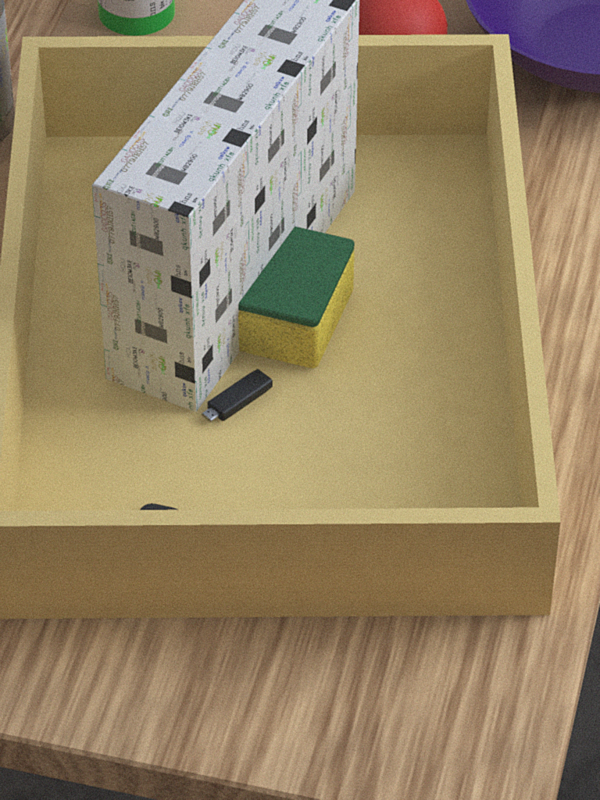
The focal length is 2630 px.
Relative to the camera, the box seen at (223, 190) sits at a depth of 4.7 feet.
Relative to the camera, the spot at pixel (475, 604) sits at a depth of 4.6 feet.
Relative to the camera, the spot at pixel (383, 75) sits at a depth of 5.4 feet.
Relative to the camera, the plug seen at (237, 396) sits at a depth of 4.9 feet.
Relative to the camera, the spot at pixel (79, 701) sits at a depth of 4.5 feet.
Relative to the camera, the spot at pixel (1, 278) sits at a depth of 4.8 feet.
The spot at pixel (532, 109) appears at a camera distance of 5.5 feet.
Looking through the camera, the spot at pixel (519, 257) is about 4.9 feet away.
